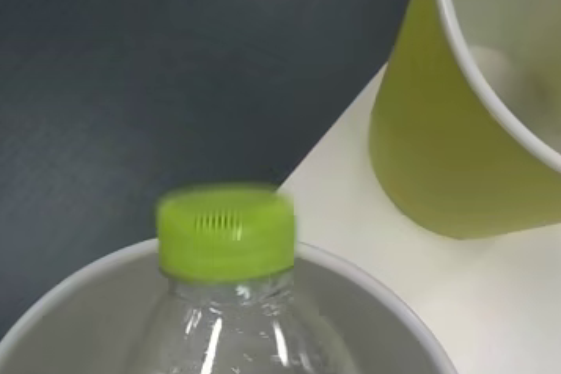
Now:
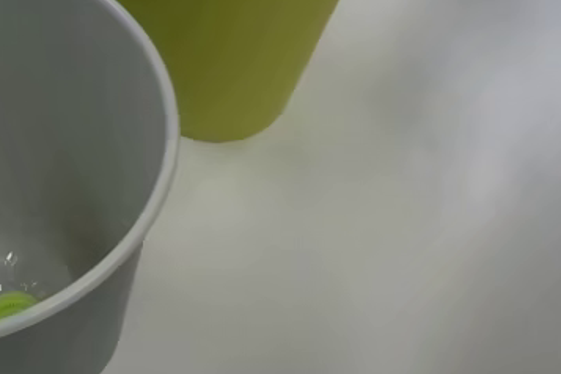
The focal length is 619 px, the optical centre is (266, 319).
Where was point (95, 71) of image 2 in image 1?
[385, 356]
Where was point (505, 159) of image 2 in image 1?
out of view
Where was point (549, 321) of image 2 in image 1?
out of view
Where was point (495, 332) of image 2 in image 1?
out of view
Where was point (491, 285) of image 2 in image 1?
out of view
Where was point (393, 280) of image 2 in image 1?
out of view
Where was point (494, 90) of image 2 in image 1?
out of view
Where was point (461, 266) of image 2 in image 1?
out of view
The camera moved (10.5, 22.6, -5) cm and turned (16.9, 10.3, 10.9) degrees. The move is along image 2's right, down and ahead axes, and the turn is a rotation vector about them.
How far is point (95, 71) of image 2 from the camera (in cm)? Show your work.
Match in image 1: (385, 356)
Lens distortion: small
Corrected for the turn = (385, 356) rotated by (-16.9, -10.3, -10.9) degrees = (299, 531)
Shift in y = 531 - 71 = 460 px
Pixels from centre = 531 - 319 = 212 px
Depth = (focal length × move down - pixels from centre × move ahead) / shift = (619 × 22.6 - 212 × (-5)) / 460 = (13989.4 - (-1060)) / 460 = 15049.4 / 460 = 32.7 cm
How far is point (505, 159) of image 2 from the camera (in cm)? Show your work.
Match in image 1: out of view, so can't triangulate
Depth by eye ≈ 62.8 cm
